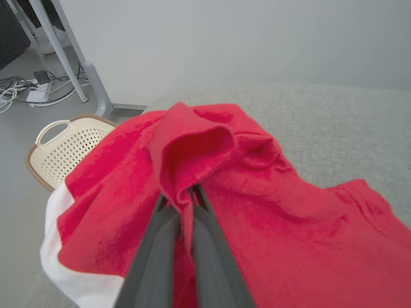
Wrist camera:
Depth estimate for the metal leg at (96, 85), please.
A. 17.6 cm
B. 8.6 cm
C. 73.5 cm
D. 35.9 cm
C
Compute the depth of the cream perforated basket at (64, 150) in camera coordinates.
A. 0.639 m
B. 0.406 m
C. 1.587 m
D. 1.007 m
A
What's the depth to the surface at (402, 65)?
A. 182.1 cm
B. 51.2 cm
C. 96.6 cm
B
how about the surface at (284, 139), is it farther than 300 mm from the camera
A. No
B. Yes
A
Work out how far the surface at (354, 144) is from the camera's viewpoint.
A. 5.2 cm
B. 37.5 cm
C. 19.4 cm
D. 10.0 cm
C
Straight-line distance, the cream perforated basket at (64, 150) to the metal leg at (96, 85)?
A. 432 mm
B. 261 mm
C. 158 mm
B
